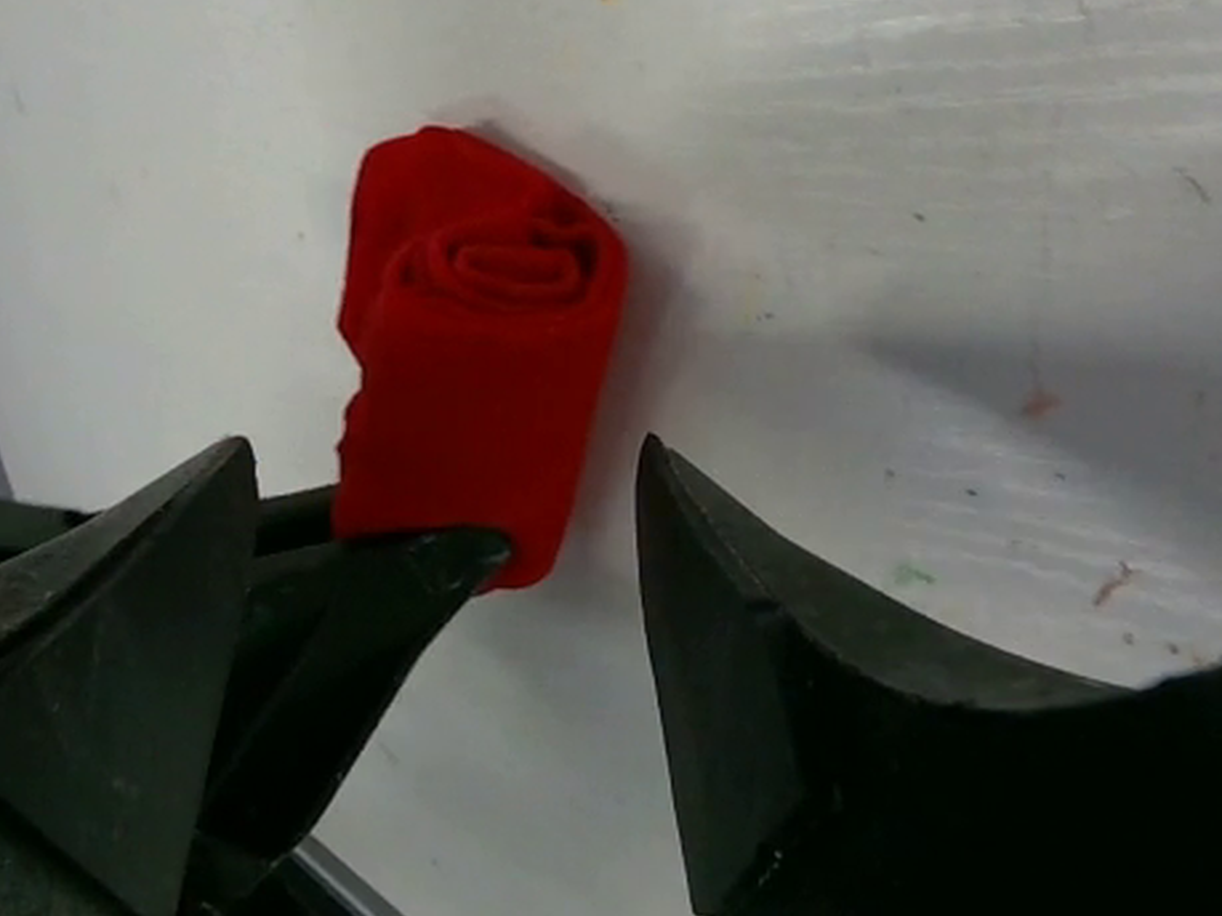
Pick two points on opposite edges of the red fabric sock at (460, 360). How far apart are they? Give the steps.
True span ≈ 7.5 cm
Opposite edges: (418, 529), (512, 154)
Apparent span = √((512 - 418)² + (529 - 154)²) = 387 px
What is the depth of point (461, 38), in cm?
20.7
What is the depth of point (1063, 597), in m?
0.15
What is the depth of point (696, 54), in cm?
16.7
